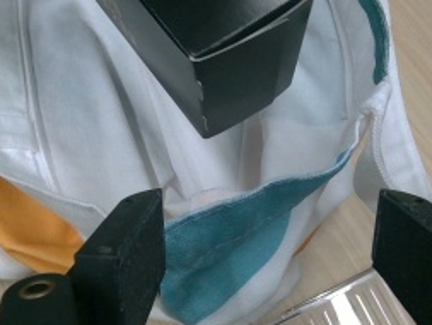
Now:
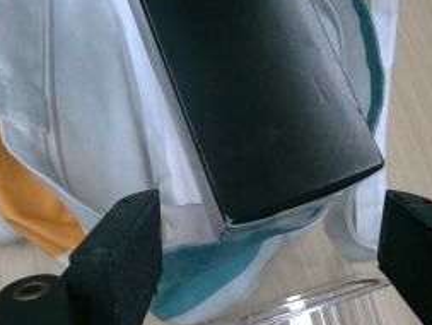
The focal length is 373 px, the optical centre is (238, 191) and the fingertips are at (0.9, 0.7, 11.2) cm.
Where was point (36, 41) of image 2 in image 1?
[15, 68]
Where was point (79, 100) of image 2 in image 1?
[67, 116]
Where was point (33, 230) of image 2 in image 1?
[36, 256]
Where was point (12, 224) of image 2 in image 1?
[14, 255]
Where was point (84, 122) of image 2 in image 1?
[75, 137]
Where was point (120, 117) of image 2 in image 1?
[112, 123]
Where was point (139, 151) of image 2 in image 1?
[137, 153]
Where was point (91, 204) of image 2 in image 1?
[92, 213]
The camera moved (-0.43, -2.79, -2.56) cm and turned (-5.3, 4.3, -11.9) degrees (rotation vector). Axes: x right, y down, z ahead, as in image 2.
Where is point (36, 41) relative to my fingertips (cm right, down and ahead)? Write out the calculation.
Match in image 1: (15, 68)
Lens distortion: small
Without the rotation = (15, 68) rotated by (5.3, -4.3, 11.9) degrees = (2, -30)
Parallax in y = -30 - 41 = -71 px
Pixels from centre = -30 - 191 = -221 px
Depth = (focal length * move down - pixels from centre * move ahead) / parallax = (373 * (-2.79) - (-221) * (-2.56)) / (-71) = (-1040.67 - 565.76) / (-71) = -1606.43 / (-71) = 22.6 cm
Right of the camera = (x - centre x) * depth / focal length = (36 - 238) * 22.6 / 373 = -12.2 cm
Down from the camera = (y - centre y) * depth / focal length = (41 - 191) * 22.6 / 373 = -9.1 cm
Offset = (right, down, depth) - fingertips = (-12.2, -9.1, 22.6) - (0.9, 0.7, 11.2) = (-13.1, -9.8, 11.4) cm
Would closing now pinch that exact spot? no
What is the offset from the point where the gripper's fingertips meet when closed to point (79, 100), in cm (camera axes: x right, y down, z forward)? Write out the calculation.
Match in image 1: (67, 116)
Lens distortion: small
Without the rotation = (67, 116) rotated by (5.3, -4.3, 11.9) degrees = (51, 37)
Parallax in y = 37 - 100 = -63 px
Pixels from centre = 37 - 191 = -154 px
Depth = (focal length * move down - pixels from centre * move ahead) / parallax = (373 * (-2.79) - (-154) * (-2.56)) / (-63) = (-1040.67 - 394.24) / (-63) = -1434.91 / (-63) = 22.8 cm
Right of the camera = (x - centre x) * depth / focal length = (79 - 238) * 22.8 / 373 = -9.7 cm
Down from the camera = (y - centre y) * depth / focal length = (100 - 191) * 22.8 / 373 = -5.6 cm
Offset = (right, down, depth) - fingertips = (-9.7, -5.6, 22.8) - (0.9, 0.7, 11.2) = (-10.6, -6.3, 11.6) cm
Would closing now pinch that exact spot? no
